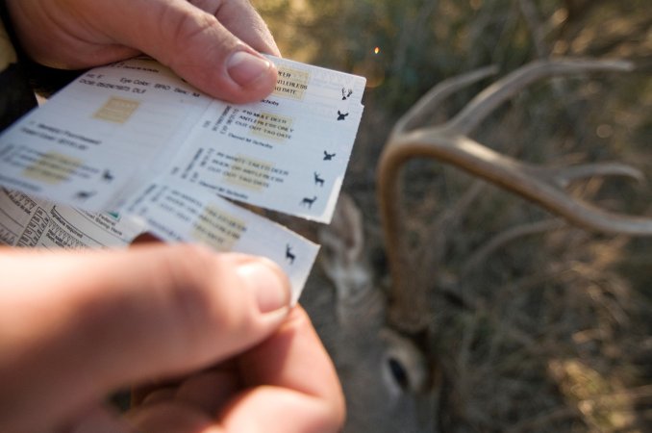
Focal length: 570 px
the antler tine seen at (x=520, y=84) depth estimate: 50 cm
